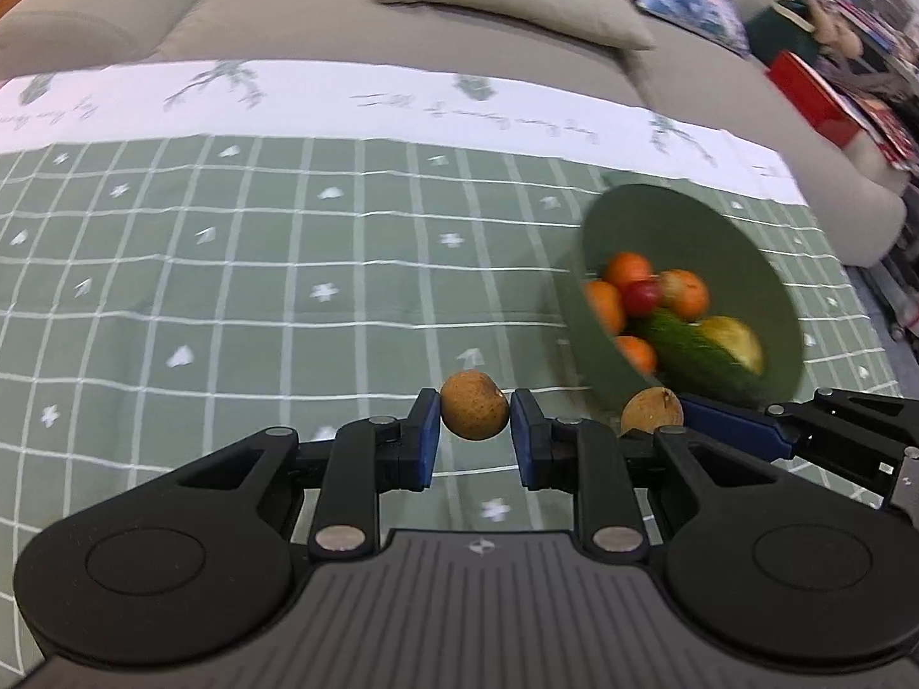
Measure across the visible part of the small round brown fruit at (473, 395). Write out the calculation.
Real size ≈ 2.3 cm
Endpoints: (472, 370), (476, 441)
Size in the image = sqrt((476 - 472)^2 + (441 - 370)^2) = 71 px
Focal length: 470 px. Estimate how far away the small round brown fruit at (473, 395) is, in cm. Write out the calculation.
Distance = focal length * real size / size in the image = 470 * 2.3 / 71 = 15.2 cm
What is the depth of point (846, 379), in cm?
40.1
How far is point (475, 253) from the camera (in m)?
0.361
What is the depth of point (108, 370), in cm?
22.7
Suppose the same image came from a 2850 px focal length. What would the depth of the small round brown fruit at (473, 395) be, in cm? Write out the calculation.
Distance = focal length * real size / size in the image = 2850 * 2.3 / 71 = 92.3 cm
